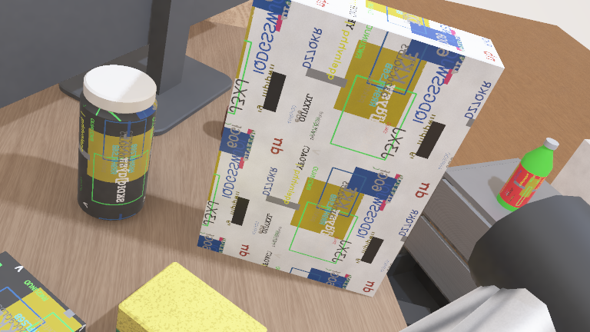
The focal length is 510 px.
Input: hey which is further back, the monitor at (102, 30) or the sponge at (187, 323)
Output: It would be the monitor.
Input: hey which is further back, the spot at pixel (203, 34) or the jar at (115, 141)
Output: It would be the spot at pixel (203, 34).
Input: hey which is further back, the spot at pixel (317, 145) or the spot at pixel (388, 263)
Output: It would be the spot at pixel (388, 263).
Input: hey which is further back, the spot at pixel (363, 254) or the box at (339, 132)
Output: It would be the spot at pixel (363, 254).
